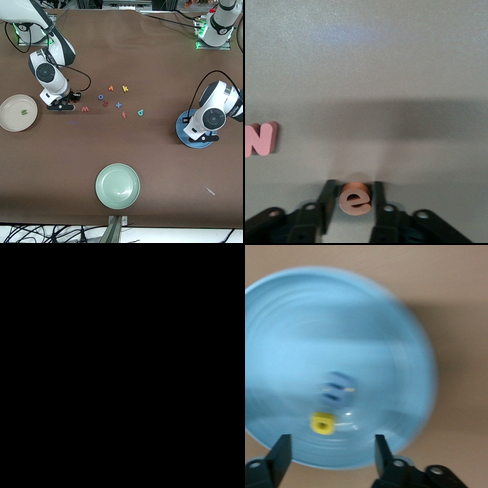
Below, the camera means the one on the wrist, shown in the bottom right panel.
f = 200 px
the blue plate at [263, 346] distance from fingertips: 4.3 inches
